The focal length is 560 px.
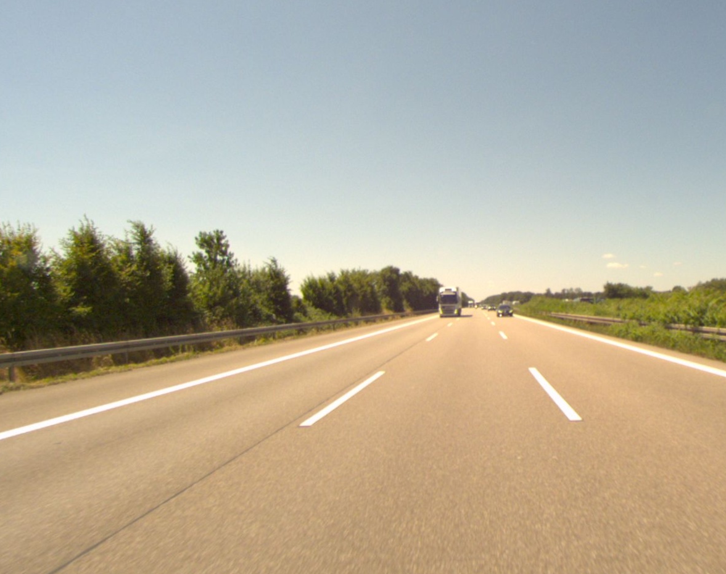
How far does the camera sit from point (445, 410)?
336 inches

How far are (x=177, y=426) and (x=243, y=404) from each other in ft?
5.11

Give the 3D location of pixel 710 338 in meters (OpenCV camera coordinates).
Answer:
(9.32, 1.36, 13.41)

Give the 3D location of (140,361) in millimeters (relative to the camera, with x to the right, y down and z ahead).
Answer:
(-7367, 2652, 21489)

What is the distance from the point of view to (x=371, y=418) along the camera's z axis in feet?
27.6

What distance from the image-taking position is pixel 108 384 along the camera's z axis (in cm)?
1483

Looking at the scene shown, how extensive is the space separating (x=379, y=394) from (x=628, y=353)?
9116 mm

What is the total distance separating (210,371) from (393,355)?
18.7 ft

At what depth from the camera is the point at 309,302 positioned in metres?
50.4

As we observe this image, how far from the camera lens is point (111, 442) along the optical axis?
26.7ft

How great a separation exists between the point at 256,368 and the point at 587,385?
31.6ft

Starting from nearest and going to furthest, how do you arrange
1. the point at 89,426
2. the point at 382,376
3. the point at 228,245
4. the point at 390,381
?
the point at 89,426 → the point at 390,381 → the point at 382,376 → the point at 228,245

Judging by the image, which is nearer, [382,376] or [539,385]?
[539,385]

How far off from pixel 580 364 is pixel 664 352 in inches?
140

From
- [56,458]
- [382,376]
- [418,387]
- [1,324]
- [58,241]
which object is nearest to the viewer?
[56,458]

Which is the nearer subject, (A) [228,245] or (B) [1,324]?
(B) [1,324]

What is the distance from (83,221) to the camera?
71.5 feet

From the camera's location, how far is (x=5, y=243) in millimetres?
18528

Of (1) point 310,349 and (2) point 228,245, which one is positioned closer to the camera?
(1) point 310,349

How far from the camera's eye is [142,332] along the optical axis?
23834mm

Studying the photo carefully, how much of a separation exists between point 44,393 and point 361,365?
282 inches

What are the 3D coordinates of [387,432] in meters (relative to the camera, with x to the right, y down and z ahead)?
(0.39, 1.92, 7.40)

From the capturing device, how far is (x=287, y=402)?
10347 mm
